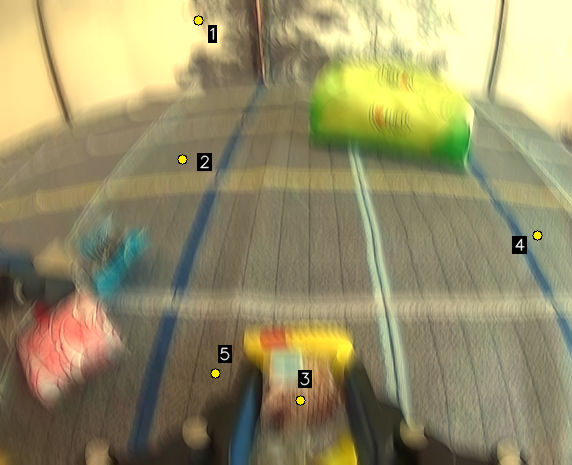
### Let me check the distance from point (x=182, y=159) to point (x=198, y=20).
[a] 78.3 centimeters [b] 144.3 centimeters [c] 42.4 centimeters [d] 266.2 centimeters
[c]

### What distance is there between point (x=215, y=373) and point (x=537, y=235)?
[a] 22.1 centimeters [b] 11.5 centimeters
[a]

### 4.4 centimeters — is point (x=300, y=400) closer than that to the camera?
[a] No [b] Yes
[a]

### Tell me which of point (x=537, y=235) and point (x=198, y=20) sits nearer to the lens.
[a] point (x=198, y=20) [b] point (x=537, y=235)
[b]

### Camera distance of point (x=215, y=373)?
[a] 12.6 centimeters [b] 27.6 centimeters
[a]

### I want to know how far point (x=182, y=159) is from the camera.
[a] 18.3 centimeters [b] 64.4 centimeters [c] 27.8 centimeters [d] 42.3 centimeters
[c]

